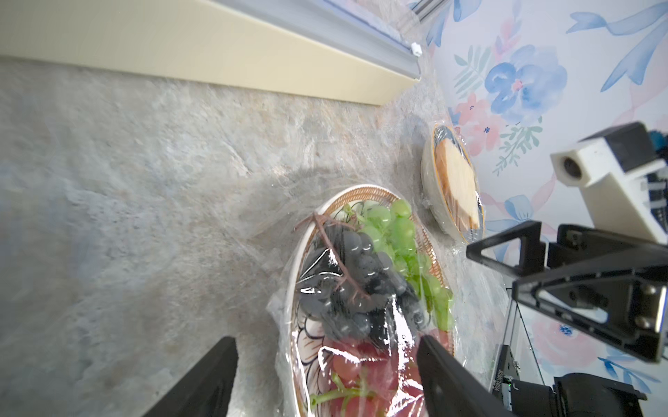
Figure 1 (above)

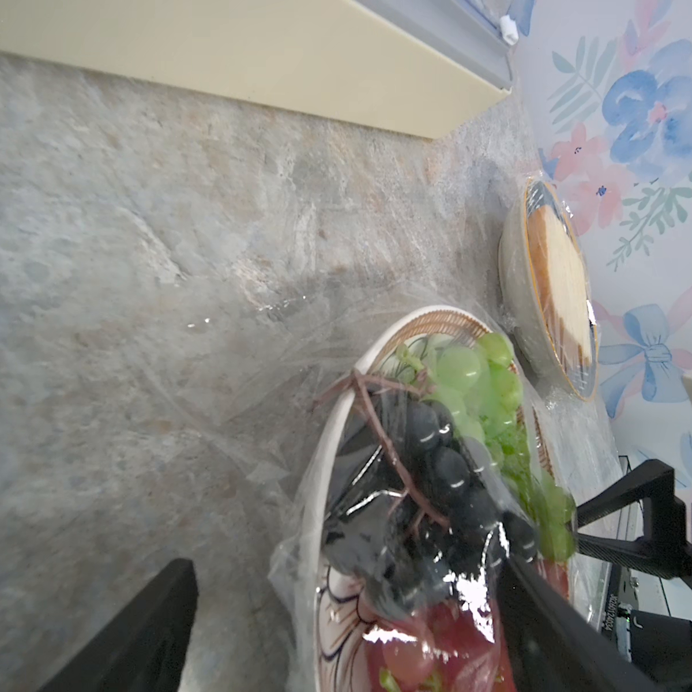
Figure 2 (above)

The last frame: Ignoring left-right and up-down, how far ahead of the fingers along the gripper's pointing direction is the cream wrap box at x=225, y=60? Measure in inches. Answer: Along where the gripper points, the separation between its tips and the cream wrap box at x=225, y=60 is 3.8 inches.
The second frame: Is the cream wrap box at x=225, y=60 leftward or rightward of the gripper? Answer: The cream wrap box at x=225, y=60 lies to the gripper's left.
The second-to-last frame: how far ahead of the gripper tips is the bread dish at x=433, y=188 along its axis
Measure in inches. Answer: The fingertips would draw even with the bread dish at x=433, y=188 after a forward move of 9.7 inches.
